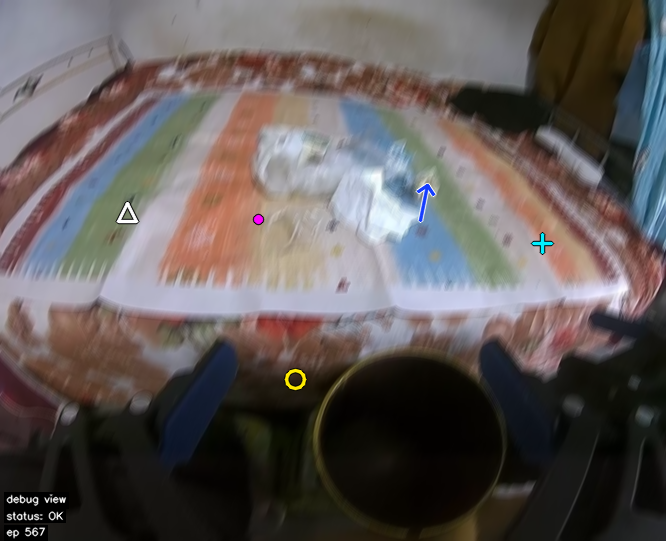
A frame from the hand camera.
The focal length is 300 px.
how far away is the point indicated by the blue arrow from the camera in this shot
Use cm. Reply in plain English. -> Somewhere near 51.4 centimetres.
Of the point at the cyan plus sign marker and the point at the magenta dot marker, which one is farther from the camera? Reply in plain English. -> It's the point at the cyan plus sign marker.
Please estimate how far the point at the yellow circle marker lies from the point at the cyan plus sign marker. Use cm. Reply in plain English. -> About 53.3 centimetres.
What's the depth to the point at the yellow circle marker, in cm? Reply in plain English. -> Close to 38.1 centimetres.
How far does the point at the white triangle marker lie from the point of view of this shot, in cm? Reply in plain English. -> It's about 38.2 centimetres away.
